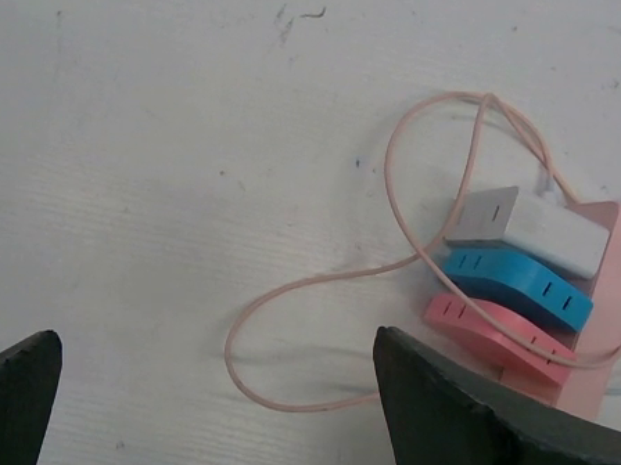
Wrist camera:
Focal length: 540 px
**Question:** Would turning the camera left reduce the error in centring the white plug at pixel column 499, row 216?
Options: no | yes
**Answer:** no

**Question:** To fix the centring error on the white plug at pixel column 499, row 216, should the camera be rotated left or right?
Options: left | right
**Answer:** right

